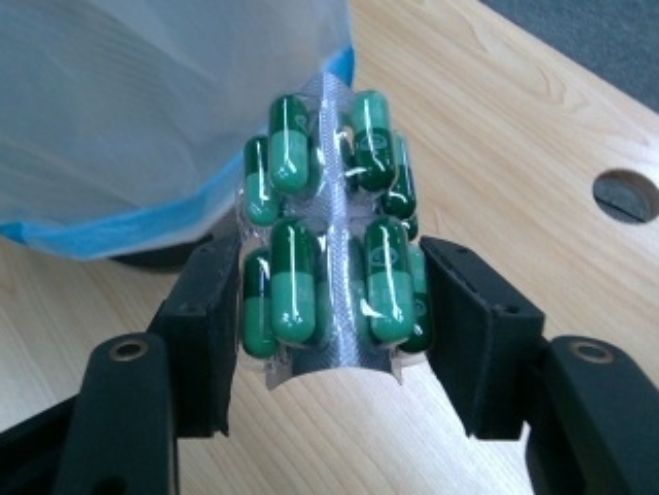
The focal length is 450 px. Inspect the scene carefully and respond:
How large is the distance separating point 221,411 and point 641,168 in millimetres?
412

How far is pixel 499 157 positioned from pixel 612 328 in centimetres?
15.2

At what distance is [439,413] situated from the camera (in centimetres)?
30.0

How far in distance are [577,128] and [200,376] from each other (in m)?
0.412

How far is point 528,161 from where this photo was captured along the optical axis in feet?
1.246

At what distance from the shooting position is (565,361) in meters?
0.067

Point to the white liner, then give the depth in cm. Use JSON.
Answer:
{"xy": [62, 106], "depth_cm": 13.5}

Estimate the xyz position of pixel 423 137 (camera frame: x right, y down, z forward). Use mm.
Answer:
(79, -94, 390)

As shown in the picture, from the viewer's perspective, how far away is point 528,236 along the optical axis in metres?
0.353

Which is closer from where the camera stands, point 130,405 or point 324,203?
point 130,405

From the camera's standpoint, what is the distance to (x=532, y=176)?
1.229 ft

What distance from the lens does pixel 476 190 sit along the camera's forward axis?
36.9 cm

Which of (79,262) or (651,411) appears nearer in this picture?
(651,411)

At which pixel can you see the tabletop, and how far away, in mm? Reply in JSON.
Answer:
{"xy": [627, 196], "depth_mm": 378}

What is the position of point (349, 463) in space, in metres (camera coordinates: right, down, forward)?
(0.012, 0.137, 0.287)

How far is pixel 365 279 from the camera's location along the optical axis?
0.281 feet

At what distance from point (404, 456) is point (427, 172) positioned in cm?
21.5

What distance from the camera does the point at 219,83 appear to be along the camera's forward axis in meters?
0.161
